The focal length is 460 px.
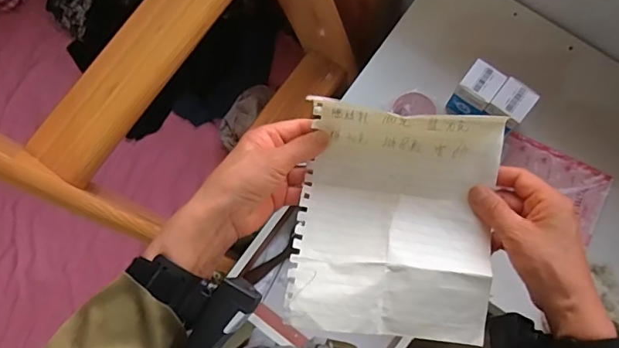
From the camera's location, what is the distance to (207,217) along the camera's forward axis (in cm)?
36.0

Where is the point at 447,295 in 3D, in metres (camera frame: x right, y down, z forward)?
(0.114, 0.100, 0.372)

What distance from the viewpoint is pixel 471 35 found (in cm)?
69.4

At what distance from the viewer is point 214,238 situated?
36.8 centimetres

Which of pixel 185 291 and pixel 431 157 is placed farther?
pixel 431 157

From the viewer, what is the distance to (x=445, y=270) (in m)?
0.37

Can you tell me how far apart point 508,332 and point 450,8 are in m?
0.50

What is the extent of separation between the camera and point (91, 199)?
0.49 meters

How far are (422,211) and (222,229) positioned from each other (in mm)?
173

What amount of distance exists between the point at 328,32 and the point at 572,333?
0.52m

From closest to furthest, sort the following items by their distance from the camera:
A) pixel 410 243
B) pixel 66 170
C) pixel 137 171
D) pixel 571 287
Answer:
pixel 571 287
pixel 410 243
pixel 66 170
pixel 137 171

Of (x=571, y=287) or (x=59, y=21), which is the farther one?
(x=59, y=21)

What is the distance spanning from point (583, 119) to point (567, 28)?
13.7 cm

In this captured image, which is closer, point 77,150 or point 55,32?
point 77,150

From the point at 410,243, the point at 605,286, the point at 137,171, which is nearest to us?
the point at 410,243

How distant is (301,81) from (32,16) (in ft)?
2.22

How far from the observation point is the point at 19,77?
40.25 inches

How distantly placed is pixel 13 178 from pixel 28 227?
629 mm

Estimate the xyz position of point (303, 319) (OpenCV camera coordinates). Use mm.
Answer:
(-5, 123, 386)

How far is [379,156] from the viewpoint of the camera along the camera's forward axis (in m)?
0.41

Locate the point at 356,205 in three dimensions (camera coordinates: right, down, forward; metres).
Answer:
(0.043, 0.029, 0.414)

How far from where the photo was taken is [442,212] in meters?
0.40

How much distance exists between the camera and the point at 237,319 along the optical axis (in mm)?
358
